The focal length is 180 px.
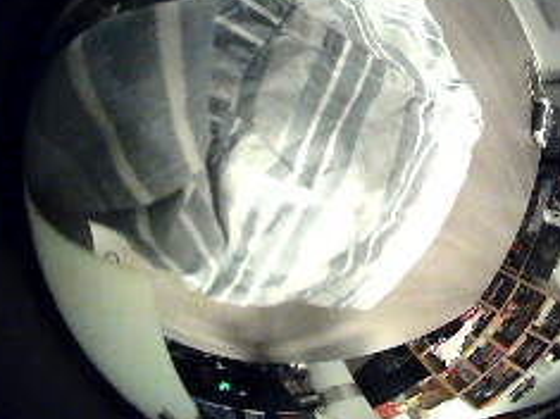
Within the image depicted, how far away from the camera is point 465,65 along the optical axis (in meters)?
0.102

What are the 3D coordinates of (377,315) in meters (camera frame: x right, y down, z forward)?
(0.146, 0.193, 0.265)

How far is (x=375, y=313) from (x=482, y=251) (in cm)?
32.2

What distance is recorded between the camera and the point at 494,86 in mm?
106

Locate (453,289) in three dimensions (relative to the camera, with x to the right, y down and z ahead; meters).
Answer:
(0.374, 0.229, 0.287)

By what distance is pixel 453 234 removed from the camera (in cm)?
21.1

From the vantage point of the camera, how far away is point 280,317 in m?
0.238

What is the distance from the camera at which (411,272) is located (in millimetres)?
230

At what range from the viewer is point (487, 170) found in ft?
0.560

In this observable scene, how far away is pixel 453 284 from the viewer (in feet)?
0.915

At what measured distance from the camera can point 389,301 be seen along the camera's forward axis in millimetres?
254

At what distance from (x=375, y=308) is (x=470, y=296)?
1.468ft

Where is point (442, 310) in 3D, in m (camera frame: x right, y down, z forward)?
(0.369, 0.301, 0.319)

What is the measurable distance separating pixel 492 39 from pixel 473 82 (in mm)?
174

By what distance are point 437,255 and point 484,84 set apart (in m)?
0.318

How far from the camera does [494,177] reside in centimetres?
17.8
